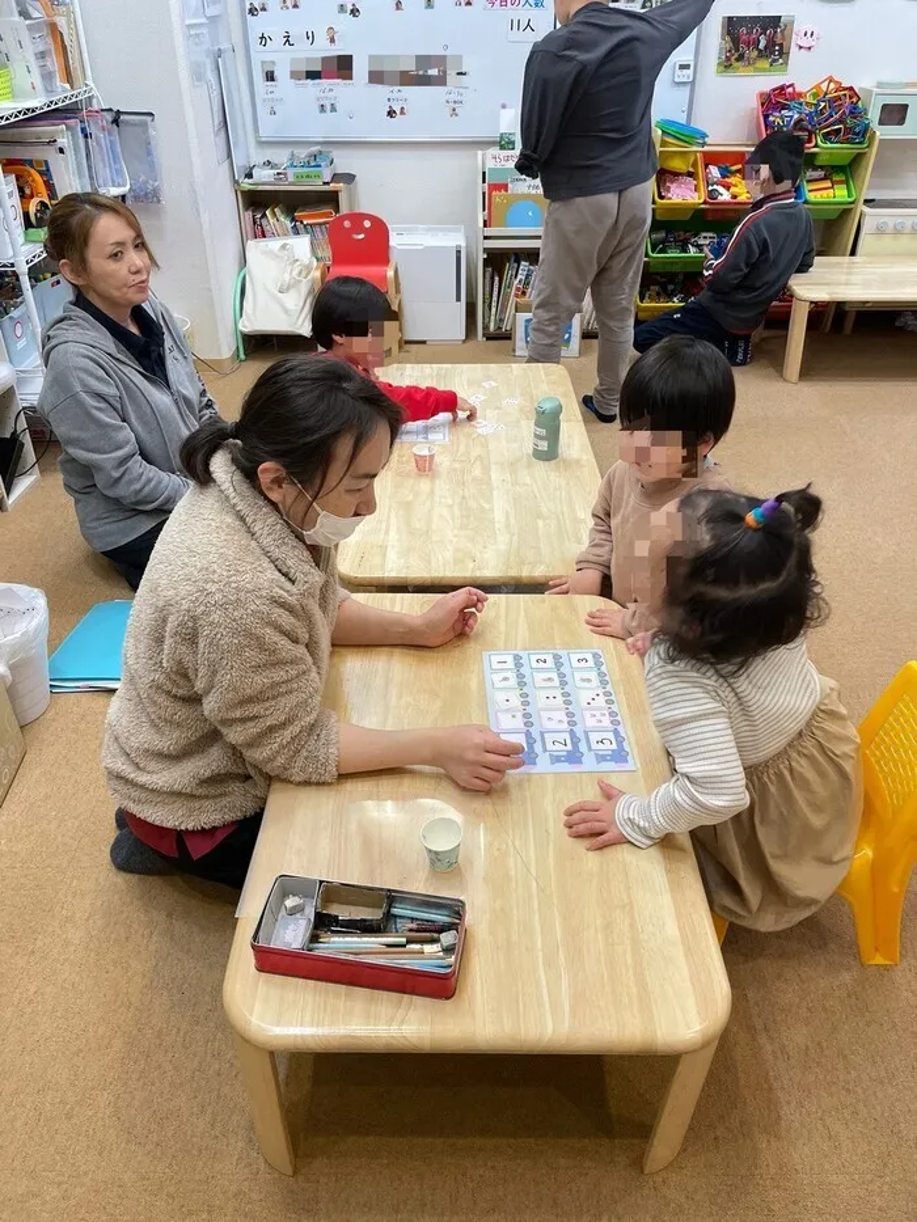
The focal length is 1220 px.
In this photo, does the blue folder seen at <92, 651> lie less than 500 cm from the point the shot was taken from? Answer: Yes
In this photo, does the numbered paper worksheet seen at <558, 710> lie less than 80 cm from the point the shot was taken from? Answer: No
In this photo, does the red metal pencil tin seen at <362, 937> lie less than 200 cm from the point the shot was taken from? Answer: Yes
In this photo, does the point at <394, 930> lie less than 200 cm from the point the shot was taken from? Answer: Yes
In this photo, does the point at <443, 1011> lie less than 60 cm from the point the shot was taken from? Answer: No
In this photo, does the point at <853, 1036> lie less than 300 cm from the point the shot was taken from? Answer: Yes
